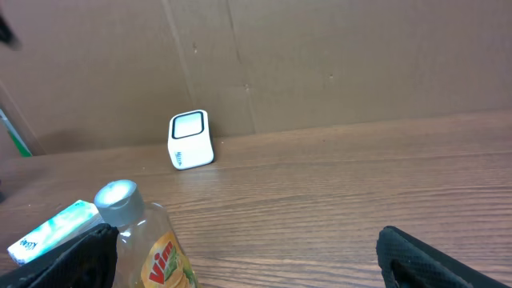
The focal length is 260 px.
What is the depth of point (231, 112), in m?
0.65
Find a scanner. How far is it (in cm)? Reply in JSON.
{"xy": [190, 140], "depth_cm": 53.8}
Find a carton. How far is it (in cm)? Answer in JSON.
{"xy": [49, 232], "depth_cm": 25.4}
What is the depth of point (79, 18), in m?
0.62
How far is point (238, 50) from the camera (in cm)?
57.6
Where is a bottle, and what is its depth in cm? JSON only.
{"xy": [148, 245], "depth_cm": 20.5}
